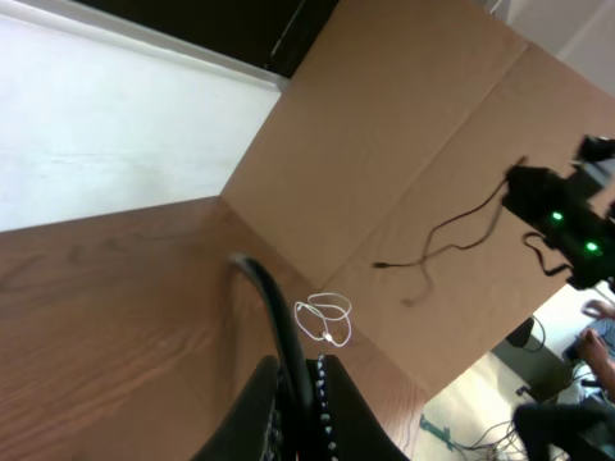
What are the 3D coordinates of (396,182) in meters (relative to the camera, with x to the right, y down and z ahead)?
(0.216, -0.117, 1.018)

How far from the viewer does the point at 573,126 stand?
2.757 ft

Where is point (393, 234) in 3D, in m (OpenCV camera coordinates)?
(0.216, 0.011, 1.050)

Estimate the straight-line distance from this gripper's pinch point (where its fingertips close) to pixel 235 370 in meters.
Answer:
0.70

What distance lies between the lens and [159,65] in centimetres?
69.5

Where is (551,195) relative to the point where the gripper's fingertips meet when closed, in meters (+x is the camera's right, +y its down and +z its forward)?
(0.294, -0.076, 0.404)

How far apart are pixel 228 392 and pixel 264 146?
672 mm

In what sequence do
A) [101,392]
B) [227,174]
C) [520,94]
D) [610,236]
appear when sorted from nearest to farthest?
[610,236]
[101,392]
[520,94]
[227,174]

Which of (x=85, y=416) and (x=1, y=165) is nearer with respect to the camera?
(x=85, y=416)

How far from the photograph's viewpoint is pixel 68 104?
1.989 ft

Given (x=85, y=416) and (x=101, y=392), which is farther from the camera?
(x=101, y=392)

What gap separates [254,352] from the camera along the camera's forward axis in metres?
0.82

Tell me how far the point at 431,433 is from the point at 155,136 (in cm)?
238.4

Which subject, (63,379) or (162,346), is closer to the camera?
(63,379)

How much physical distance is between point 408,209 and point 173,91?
0.59 metres

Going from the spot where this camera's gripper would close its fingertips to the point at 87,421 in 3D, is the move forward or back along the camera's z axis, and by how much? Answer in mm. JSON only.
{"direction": "forward", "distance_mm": 436}

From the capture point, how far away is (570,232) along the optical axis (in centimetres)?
46.5

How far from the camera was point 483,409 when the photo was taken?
3.07 m

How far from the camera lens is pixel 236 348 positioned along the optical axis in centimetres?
79.8

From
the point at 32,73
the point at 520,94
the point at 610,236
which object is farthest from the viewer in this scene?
the point at 520,94

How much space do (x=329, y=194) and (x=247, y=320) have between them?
403mm

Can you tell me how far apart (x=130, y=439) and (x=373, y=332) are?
0.71 metres

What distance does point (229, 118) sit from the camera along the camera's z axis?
989 millimetres

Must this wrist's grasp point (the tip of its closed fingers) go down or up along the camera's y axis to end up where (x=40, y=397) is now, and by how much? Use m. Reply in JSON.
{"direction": "down", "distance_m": 0.179}

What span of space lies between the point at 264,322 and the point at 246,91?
0.53 meters

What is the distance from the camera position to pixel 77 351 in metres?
0.60

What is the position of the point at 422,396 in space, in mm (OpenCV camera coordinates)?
(295, 428, 1074)
